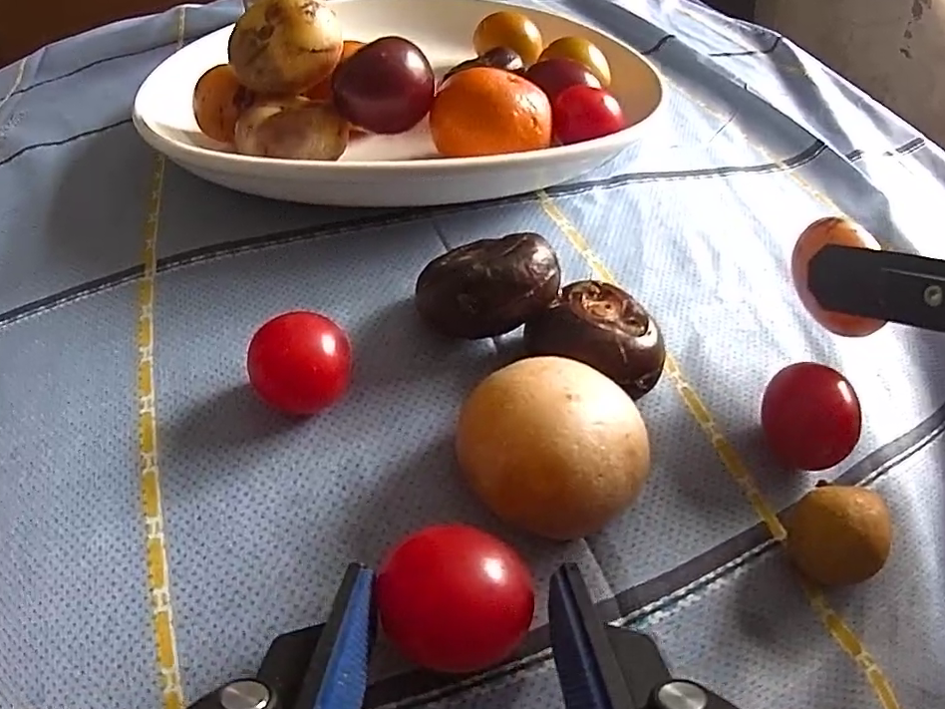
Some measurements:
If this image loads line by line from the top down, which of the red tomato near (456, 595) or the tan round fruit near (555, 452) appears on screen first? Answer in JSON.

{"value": "the tan round fruit"}

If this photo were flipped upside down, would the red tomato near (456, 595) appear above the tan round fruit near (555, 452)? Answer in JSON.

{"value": "yes"}

